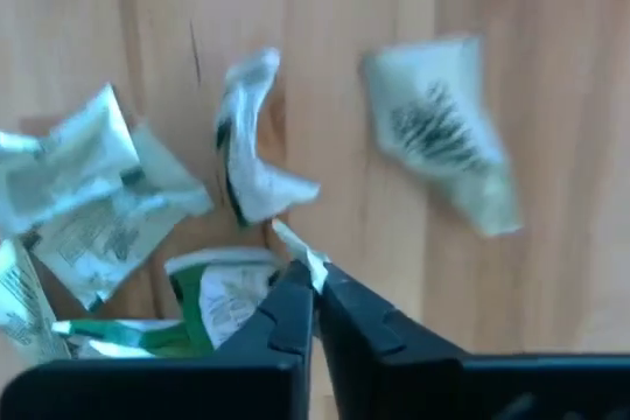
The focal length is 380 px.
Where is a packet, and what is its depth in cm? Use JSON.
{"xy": [435, 133], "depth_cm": 11.1}
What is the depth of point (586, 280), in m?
0.121
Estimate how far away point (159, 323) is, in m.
0.129
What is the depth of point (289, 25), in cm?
11.2
